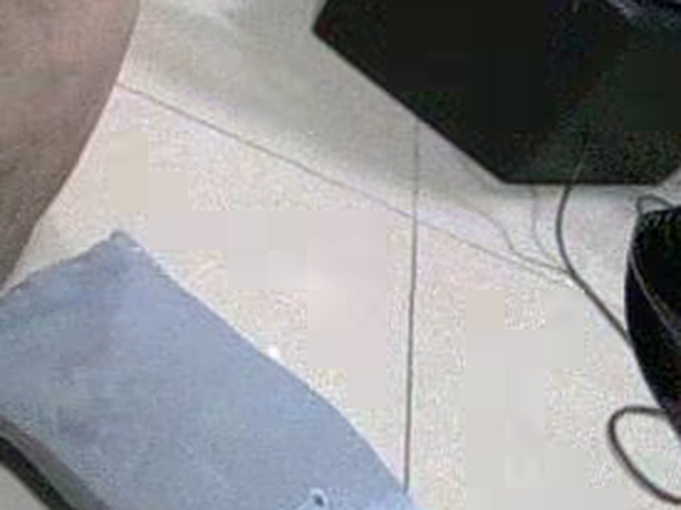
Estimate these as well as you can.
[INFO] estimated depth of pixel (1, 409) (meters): 0.79
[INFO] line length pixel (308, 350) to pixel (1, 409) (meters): 0.37
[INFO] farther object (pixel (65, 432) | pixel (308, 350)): pixel (308, 350)
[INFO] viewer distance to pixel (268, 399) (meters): 0.85
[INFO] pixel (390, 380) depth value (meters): 1.10
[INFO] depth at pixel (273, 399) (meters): 0.85
